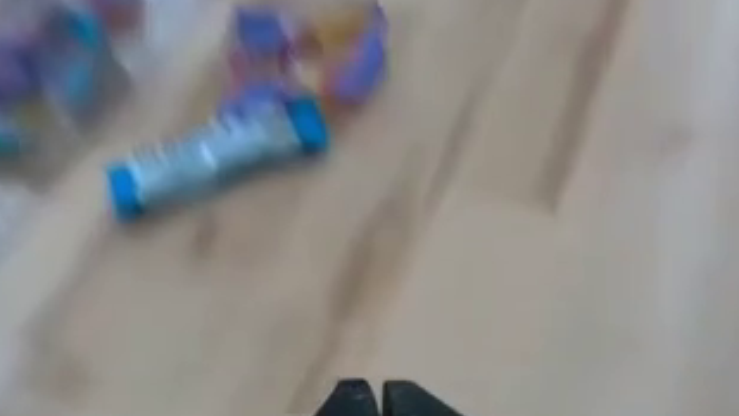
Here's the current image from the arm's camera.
i need the depth for the spot at (203, 32)
Close to 39.2 cm.
Estimate how far from the lens the spot at (583, 336) is.
Maybe 25.0 cm.
Quick one: depth of the spot at (172, 122)?
35.0 cm or so.
quick q: the spot at (645, 139) farther from cam than the spot at (436, 355)?
yes
